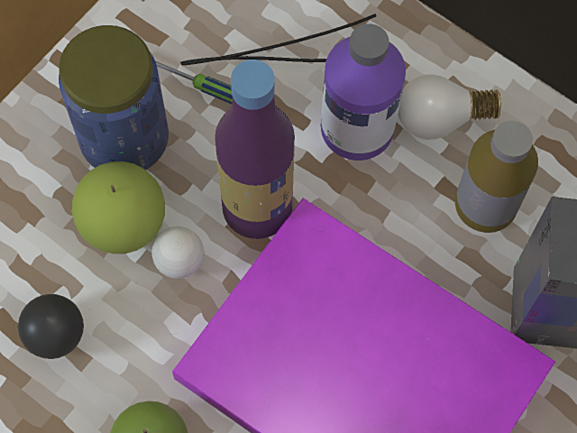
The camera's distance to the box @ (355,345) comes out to 1006 mm.
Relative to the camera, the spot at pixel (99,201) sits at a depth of 1003 mm.
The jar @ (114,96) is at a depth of 965 mm.
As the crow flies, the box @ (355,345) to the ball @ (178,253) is 160 mm.
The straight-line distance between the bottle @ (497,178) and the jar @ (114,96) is 302 mm.
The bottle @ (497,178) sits 979 mm from the camera.
